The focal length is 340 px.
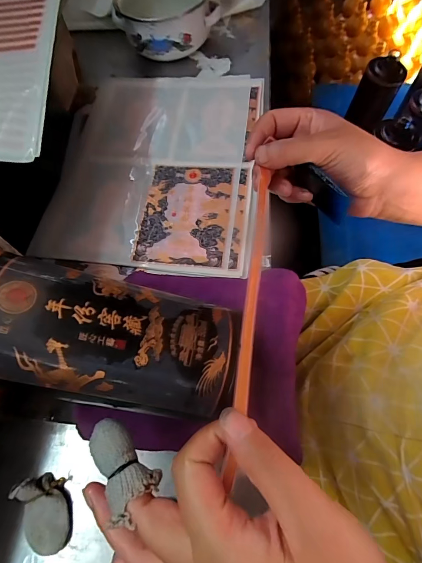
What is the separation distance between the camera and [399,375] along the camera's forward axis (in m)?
0.292

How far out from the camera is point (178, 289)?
0.298 meters

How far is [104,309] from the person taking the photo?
0.191m

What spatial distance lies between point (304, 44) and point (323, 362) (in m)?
1.117

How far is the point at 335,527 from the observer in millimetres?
148

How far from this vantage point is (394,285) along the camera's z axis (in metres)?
0.395

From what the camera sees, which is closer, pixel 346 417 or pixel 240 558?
pixel 240 558

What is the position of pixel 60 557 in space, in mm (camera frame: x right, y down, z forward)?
(-112, 205, 251)

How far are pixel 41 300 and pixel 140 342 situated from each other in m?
0.058

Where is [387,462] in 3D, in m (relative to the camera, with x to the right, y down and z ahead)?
(0.141, 0.145, 0.270)

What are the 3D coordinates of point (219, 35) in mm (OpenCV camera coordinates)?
(14, -381, 522)

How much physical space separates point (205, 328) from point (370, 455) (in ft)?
0.641

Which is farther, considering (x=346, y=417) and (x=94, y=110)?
(x=94, y=110)

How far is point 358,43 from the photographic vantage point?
110.3cm

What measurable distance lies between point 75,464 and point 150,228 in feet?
0.765

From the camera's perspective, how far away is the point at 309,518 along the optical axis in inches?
5.73

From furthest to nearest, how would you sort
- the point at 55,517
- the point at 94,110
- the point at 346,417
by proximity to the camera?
the point at 94,110 → the point at 346,417 → the point at 55,517

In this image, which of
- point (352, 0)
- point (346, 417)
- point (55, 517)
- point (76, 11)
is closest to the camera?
point (55, 517)

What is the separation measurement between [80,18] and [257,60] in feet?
0.950

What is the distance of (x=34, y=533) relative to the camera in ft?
0.812

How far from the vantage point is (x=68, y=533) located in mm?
253

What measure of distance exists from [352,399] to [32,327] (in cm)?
27.0
